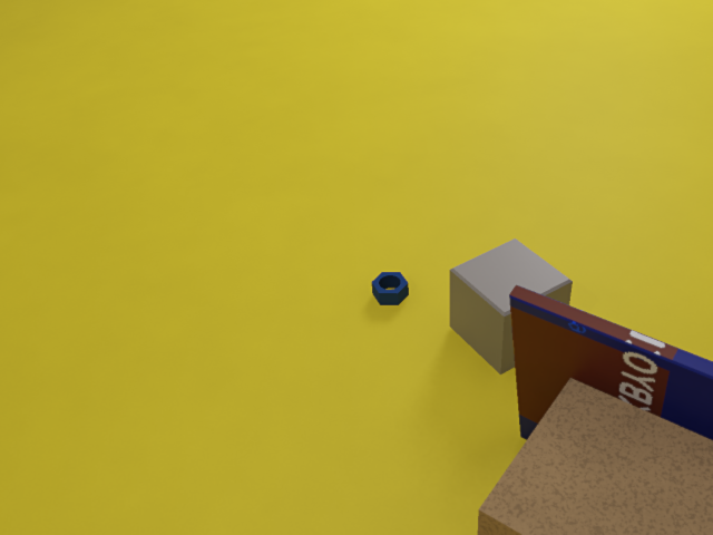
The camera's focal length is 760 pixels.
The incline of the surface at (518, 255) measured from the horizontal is 0°.
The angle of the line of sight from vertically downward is 50°.
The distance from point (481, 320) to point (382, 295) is 4.8 cm.
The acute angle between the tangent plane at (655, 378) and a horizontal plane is 79°.
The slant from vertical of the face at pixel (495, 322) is 0°.
